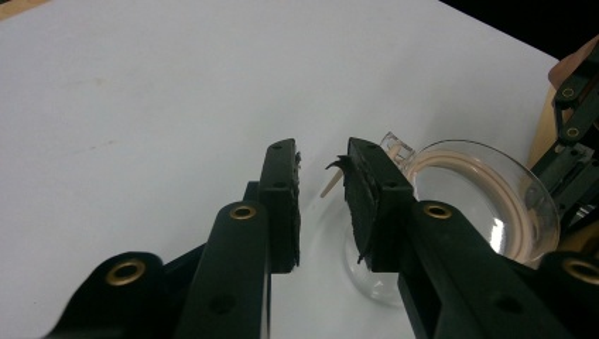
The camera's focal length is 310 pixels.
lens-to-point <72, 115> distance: 254 millimetres
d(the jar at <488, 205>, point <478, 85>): 265 millimetres
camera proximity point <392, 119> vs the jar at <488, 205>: The jar at <488, 205>
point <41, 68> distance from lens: 272 millimetres
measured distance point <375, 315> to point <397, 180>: 169 millimetres
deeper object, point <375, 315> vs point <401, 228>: Point <375, 315>
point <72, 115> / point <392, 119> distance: 296 millimetres
